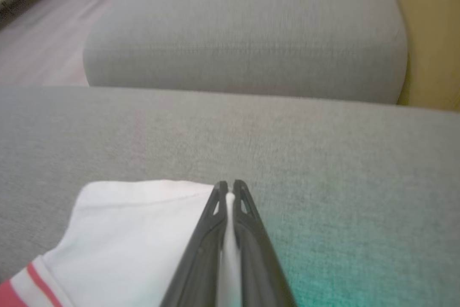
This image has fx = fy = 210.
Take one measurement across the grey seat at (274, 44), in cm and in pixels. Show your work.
Real span: about 50.7 cm
Edges: (90, 33), (406, 52)
Span in the image = sqrt((406 - 90)^2 + (52 - 33)^2) = 317 px
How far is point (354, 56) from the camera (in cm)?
26.9
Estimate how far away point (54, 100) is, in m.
0.230
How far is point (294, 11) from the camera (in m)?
0.288
